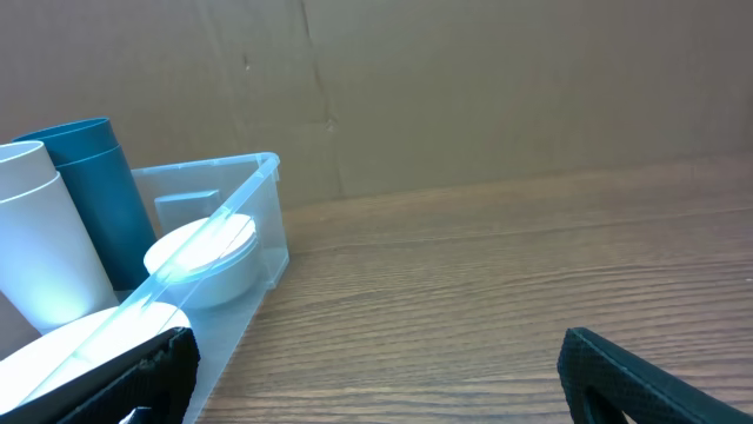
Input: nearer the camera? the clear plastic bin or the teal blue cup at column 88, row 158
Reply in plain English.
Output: In the depth comparison of the clear plastic bin and the teal blue cup at column 88, row 158, the closer one is the teal blue cup.
